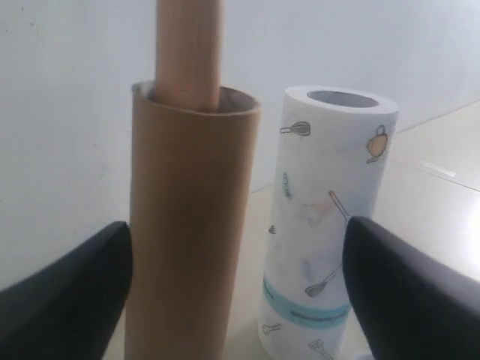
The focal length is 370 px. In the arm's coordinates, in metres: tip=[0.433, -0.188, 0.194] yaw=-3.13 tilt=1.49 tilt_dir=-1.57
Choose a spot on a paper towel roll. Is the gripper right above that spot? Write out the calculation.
Paper towel roll: pixel (337, 131)
Where the gripper would land: below the image
Error right in the image ≈ 0.060 m
Error up in the image ≈ 0.126 m
Image right, in the arm's axes = (cos(yaw), sin(yaw)) = (cos(-3.13), sin(-3.13)) = (-1.000, -0.012)
Image up, in the arm's axes = (-sin(yaw), cos(yaw)) = (0.012, -1.000)
Move = error right · image right + error up · image up = 0.060 · (-1.000, -0.012) + 0.126 · (0.012, -1.000) = (-0.058, -0.127) m
New position = tip + move = (0.433, -0.188) + (-0.058, -0.127) = (0.375, -0.315) m
Length of the move = √((-0.058)² + (-0.127)²) = 0.140 m
Lined up (within 0.02 m)? 0.140 ≥ 0.02, so no
